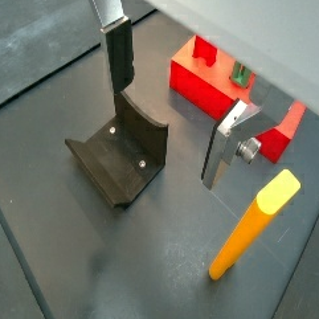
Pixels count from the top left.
Say the depth of the dark fixture at (119, 155). Use millimetres.
About 342 mm from the camera.

Measure the straight-line distance from the dark fixture at (119, 155) to the surface at (33, 309). Use millimetres.
That's roughly 192 mm.

Could you tell me how far apart the surface at (186, 101) and the surface at (56, 293) really are, in millimetres?
approx 326 mm

From where this photo was taken, how far away is the surface at (101, 91), in millimetres?
It's about 418 mm away.

Guess how far the surface at (278, 146) is from the lens. Use millimetres.
Looks like 336 mm.

